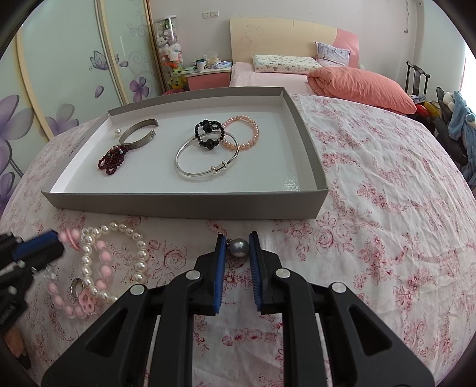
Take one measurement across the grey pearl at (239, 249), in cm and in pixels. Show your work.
True span ~ 1.3 cm
Endpoints: (239, 238), (239, 257)
Span in pixels = 257 - 238 = 19 px
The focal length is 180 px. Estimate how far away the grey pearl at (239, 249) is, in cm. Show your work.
Depth = focal length * true span / span in pixels = 180 * 1.3 / 19 = 12.3 cm
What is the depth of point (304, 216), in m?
0.129
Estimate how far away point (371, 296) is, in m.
0.089
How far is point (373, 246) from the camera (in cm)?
11.2
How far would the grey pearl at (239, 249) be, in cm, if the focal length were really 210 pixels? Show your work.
Depth = focal length * true span / span in pixels = 210 * 1.3 / 19 = 14.4 cm
